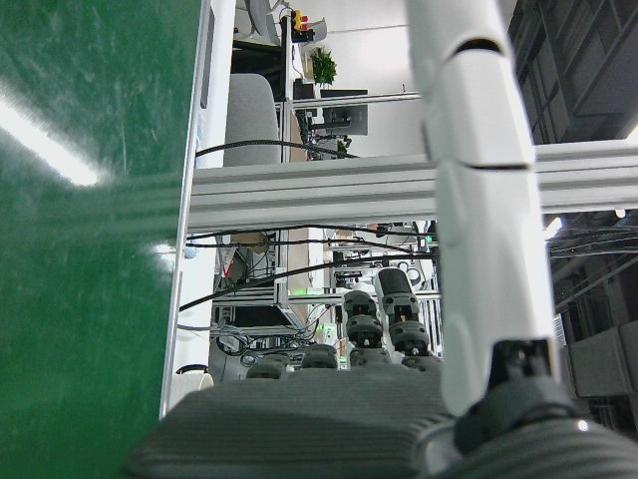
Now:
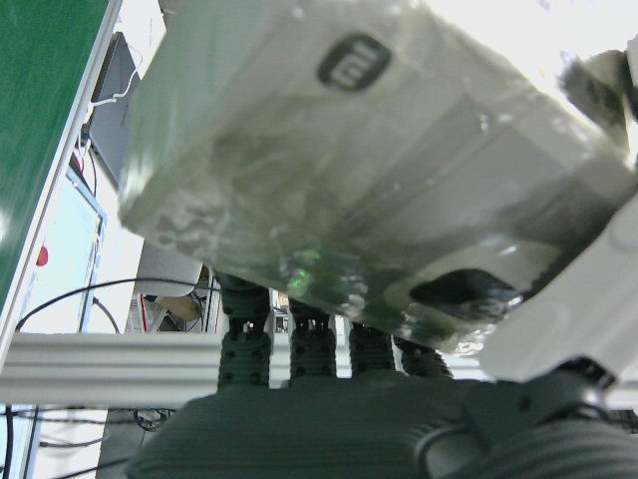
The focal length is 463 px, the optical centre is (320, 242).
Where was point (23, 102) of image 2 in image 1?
out of view
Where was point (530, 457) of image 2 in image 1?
on the gripper
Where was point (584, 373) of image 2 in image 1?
on the gripper
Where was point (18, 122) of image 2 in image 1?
out of view
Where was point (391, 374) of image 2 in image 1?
on the gripper
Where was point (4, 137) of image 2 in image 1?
out of view
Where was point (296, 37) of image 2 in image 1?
out of view
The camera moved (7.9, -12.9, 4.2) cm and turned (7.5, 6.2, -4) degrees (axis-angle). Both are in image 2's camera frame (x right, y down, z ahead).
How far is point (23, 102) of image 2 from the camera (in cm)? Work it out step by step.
Same point in image 1: out of view, so can't triangulate
Depth by eye ≈ 31.7 cm
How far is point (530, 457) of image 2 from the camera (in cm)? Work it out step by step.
Same point in image 1: it moves with the camera, so can't triangulate
Depth by eye ≈ 6.2 cm
